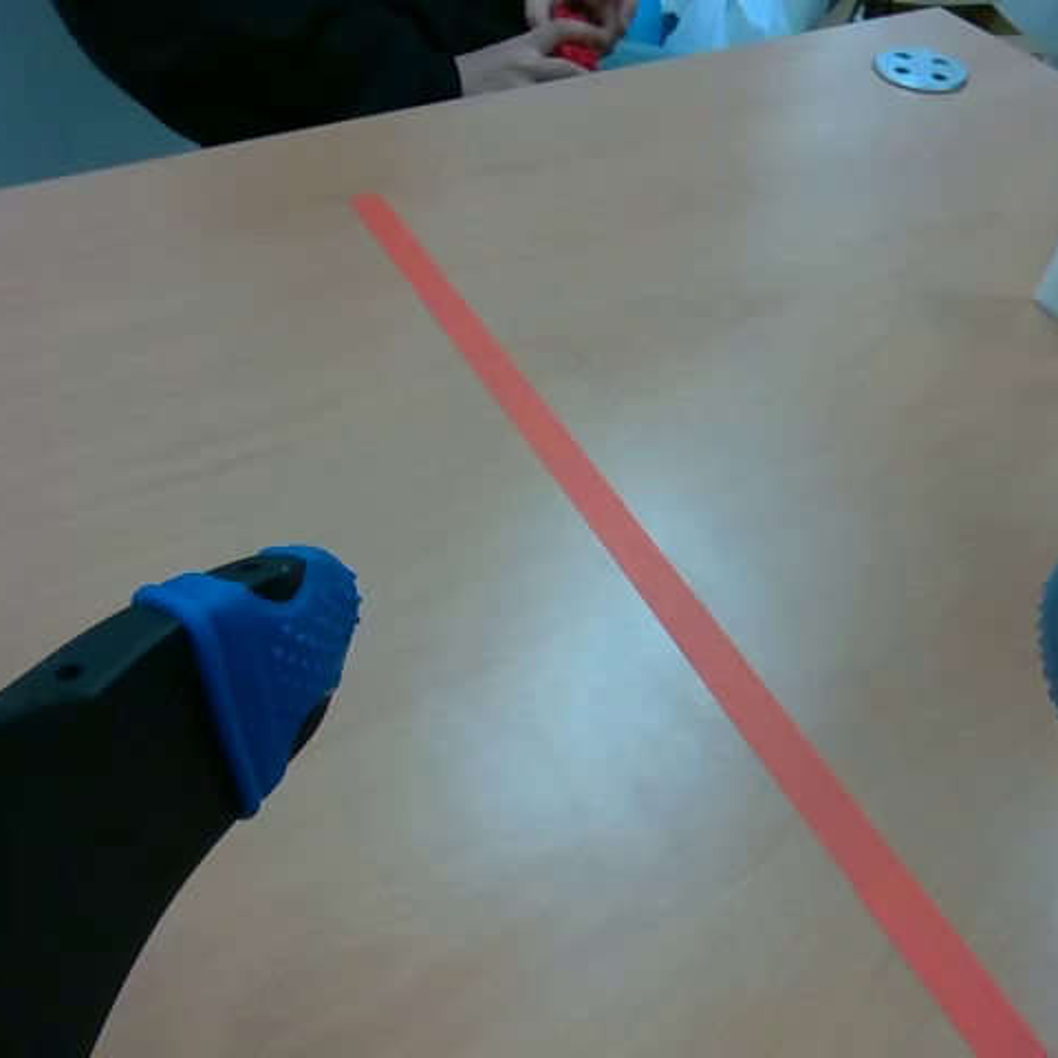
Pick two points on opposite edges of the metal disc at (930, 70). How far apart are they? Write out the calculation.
Physical size ≈ 6.9 cm
Edge pixels: (873, 64), (965, 75)
Size in pixels = √((965 − 873)² + (75 − 64)²) = 93 px
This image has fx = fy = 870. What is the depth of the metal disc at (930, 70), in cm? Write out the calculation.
Depth = focal length × physical size ÷ size in pixels = 870 × 6.9 ÷ 93 = 64.5 cm
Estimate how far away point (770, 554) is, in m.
0.36
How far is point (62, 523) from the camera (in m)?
0.34
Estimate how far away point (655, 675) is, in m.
0.32
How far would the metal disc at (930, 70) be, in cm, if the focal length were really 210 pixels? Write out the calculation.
Depth = focal length × physical size ÷ size in pixels = 210 × 6.9 ÷ 93 = 15.6 cm
